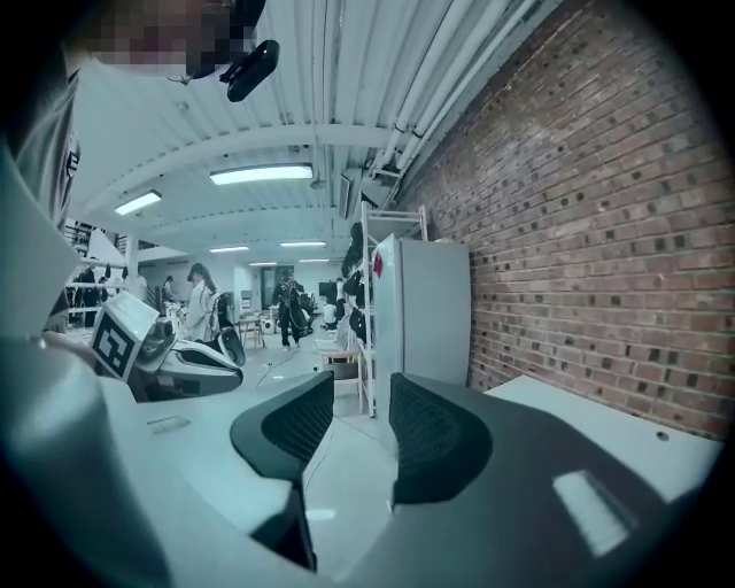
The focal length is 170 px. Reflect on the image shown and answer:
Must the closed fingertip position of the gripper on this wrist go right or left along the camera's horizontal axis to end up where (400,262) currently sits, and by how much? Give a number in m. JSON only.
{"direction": "right", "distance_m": 0.206}

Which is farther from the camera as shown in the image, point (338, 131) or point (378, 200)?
point (378, 200)

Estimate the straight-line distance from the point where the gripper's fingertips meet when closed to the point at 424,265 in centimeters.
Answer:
95.4

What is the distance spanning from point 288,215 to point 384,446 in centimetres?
401.3

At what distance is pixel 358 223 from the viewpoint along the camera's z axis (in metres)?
1.497

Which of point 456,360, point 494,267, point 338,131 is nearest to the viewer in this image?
point 494,267

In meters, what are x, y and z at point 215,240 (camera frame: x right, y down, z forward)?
(-3.878, -1.293, 3.618)

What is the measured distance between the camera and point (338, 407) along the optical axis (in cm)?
158.5

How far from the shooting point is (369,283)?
1.461 meters

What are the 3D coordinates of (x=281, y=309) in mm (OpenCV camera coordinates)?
(-1658, 391, 3299)

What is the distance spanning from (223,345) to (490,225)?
2.564m

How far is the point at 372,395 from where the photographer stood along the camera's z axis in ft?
4.760

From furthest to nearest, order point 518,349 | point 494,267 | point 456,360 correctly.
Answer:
point 456,360
point 494,267
point 518,349

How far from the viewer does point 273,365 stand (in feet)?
8.250

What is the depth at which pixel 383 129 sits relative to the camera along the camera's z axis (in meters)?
1.415

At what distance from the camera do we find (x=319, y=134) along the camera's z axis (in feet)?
4.426

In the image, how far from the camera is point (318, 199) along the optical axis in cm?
291.3

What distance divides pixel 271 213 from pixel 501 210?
376.0cm

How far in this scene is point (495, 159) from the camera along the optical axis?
0.741 m

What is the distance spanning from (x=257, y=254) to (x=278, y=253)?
54.6 cm

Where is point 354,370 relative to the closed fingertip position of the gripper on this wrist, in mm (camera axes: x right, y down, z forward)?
(-92, 750, 1536)

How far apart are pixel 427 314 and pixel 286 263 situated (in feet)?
12.971

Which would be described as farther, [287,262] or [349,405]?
[287,262]

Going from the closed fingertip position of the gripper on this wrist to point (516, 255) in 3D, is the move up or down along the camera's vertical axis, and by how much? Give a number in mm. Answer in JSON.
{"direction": "up", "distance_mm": 238}

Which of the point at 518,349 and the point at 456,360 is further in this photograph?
the point at 456,360

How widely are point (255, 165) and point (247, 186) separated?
1.136 meters

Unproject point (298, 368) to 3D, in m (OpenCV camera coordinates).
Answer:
(-1.039, 1.226, 2.498)
